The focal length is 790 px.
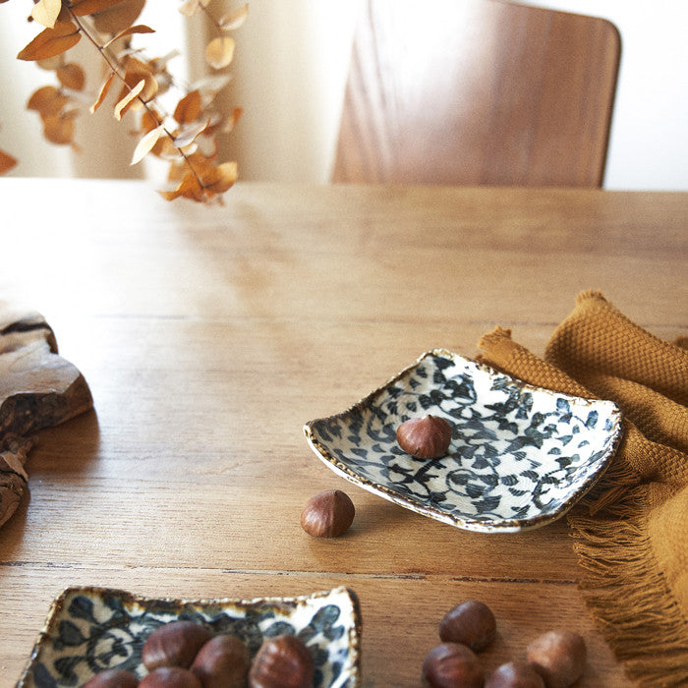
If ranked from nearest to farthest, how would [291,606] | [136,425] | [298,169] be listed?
[291,606], [136,425], [298,169]

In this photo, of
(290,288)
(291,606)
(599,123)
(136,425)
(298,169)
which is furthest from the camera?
(298,169)

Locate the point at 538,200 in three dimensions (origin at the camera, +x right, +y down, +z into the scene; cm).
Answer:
(31, -23, 128)

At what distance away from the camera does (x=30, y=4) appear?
161 cm

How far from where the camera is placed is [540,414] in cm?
73

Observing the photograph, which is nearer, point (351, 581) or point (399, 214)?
point (351, 581)

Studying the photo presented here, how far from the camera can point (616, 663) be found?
508 mm

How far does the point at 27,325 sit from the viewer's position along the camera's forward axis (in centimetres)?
81

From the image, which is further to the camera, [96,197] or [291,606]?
[96,197]

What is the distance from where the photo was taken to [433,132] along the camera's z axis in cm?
154

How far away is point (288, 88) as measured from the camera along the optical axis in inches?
85.5

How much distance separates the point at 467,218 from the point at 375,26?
1.72ft

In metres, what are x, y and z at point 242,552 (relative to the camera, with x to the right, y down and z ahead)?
(-0.08, 0.16, 0.60)

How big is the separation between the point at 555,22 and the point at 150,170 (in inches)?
44.0

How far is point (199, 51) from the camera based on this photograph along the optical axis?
194cm

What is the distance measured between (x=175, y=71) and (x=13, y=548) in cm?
157

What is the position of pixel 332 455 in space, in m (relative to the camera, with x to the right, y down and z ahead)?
(-0.01, 0.09, 0.65)

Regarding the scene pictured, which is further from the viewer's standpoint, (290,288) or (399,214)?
(399,214)

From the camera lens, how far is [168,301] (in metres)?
1.01

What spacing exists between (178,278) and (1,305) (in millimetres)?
265

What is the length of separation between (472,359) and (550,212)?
0.52 meters

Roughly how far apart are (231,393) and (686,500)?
0.44 m

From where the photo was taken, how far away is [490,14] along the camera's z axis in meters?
1.46
